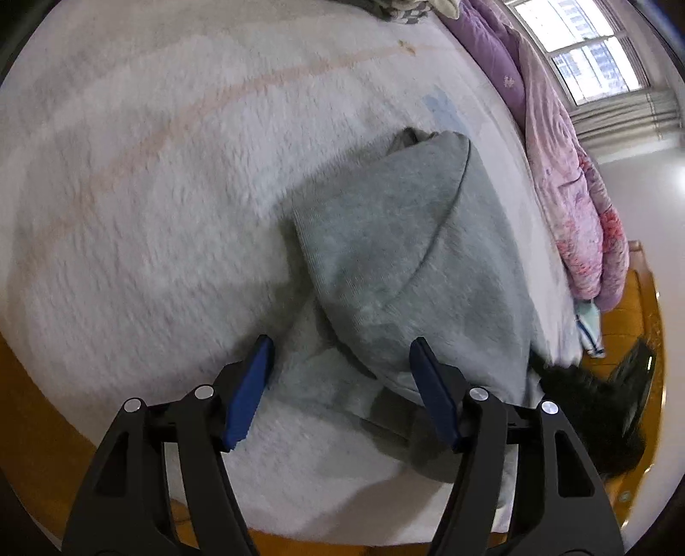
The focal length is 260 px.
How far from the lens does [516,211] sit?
0.35m

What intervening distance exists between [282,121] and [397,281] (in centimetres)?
11.3

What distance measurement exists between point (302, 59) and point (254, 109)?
75 mm

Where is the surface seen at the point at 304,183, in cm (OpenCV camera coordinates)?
(-2.1, -5.1, 13.7)

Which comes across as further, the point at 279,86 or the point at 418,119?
the point at 418,119

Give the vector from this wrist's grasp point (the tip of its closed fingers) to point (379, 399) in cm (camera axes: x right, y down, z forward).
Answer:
(2.2, 3.7, 0.9)

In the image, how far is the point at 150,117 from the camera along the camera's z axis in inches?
3.50

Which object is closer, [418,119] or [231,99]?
[231,99]

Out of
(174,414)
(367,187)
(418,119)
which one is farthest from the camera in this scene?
(418,119)

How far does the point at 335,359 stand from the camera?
0.423ft

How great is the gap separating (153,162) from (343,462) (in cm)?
19.2

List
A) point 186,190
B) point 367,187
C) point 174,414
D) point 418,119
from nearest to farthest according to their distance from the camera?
point 174,414, point 186,190, point 367,187, point 418,119

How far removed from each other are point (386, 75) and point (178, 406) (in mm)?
288

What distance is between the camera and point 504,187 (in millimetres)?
327

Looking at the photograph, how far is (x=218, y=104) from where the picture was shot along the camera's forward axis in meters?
0.11

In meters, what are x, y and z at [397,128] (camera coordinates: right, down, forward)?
(0.046, -0.123, 0.192)

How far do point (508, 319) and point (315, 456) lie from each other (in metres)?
0.15

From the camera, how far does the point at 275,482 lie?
10.6 cm

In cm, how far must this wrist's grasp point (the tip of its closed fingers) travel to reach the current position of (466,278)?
8.2

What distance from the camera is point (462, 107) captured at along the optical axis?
0.955 ft

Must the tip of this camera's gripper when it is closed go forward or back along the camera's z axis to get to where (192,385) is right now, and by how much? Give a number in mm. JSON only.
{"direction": "back", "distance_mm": 37}

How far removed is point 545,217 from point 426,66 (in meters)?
0.51

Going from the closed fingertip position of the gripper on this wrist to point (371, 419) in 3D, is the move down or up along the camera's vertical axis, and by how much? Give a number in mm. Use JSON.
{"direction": "down", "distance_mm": 51}

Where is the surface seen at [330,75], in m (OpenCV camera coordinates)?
(-0.009, -0.155, 0.160)

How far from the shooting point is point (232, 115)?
0.12 metres

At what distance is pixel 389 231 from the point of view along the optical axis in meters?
0.13
